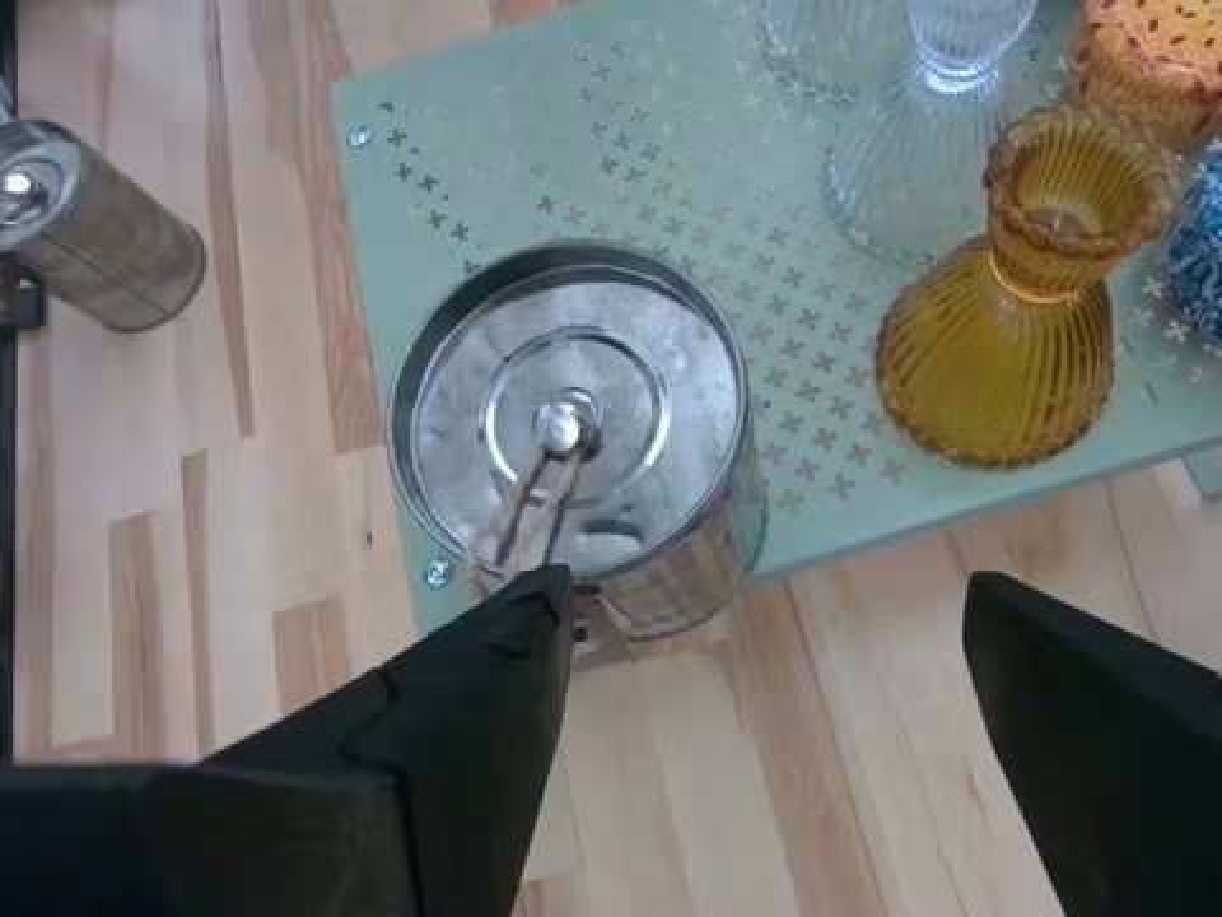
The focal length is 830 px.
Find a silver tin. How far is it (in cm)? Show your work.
Location: (44, 207)
Opposite edges: (45, 280), (108, 164)
Span in pixels = √((108 - 45)² + (280 - 164)²) = 132 px
True span ≈ 6.6 cm
Distance from the camera = focal length × true span / span in pixels = 830 × 6.6 / 132 = 41.5 cm
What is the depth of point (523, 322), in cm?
17.2
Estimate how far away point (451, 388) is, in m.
0.17
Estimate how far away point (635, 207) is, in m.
0.28
